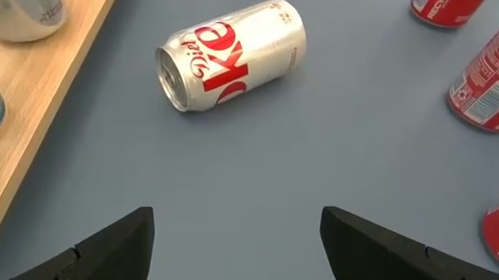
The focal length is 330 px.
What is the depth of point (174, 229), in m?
0.224
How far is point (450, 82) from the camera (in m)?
0.319
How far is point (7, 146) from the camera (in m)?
0.201
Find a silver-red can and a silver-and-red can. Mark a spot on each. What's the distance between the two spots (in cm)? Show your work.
Silver-red can: pixel (239, 50), depth ≈ 24.1 cm
Silver-and-red can: pixel (447, 0), depth ≈ 33.7 cm
Difference in the image plane ≈ 24.4 cm
Depth difference = 33.7 - 24.1 = 9.6 cm
Distance = √(difference in the image plane² + depth difference²) = √(24.4² + 9.6²) = 26.2 cm
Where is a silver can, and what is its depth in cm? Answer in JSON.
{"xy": [20, 9], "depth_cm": 22.6}
